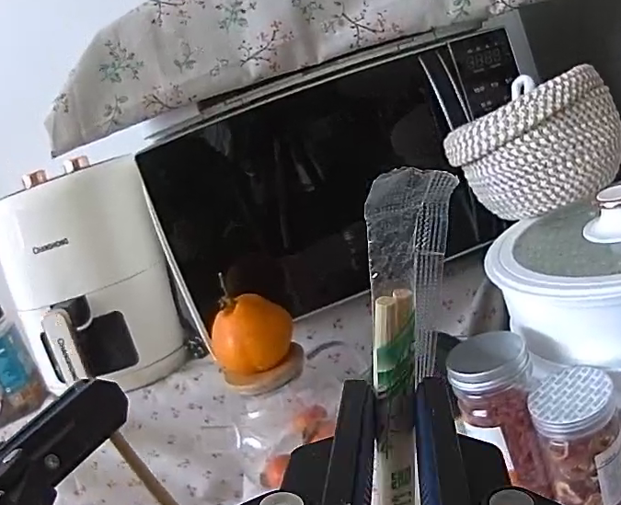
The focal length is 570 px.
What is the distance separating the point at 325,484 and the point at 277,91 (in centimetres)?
54.5

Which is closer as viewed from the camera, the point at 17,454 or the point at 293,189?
the point at 17,454

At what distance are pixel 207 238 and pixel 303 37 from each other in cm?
23.8

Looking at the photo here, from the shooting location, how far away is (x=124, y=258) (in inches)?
27.31

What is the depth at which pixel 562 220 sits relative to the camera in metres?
0.457

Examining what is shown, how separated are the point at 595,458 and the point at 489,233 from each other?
363mm

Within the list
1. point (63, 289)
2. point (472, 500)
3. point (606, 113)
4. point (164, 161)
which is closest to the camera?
point (472, 500)

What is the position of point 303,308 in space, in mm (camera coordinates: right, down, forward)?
(-9, 64, 647)

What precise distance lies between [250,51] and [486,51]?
0.863 feet

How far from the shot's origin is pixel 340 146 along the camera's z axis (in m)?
0.610

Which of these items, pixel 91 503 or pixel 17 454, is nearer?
pixel 17 454

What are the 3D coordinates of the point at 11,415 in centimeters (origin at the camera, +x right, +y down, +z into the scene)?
(-43.5, 22.7, 70.9)

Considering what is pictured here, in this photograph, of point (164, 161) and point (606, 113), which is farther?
point (164, 161)

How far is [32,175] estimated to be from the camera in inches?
28.03

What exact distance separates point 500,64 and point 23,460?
605 mm

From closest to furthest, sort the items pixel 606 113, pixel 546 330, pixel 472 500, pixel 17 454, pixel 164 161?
pixel 472 500
pixel 17 454
pixel 546 330
pixel 606 113
pixel 164 161

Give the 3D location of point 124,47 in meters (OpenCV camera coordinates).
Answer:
(-0.199, -0.210, 0.543)

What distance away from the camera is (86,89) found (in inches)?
20.83

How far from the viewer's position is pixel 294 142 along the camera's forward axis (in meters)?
0.603

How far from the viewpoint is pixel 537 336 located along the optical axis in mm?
373

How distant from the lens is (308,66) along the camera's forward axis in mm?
586

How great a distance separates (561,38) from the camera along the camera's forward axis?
0.769 m

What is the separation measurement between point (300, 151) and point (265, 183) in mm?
51
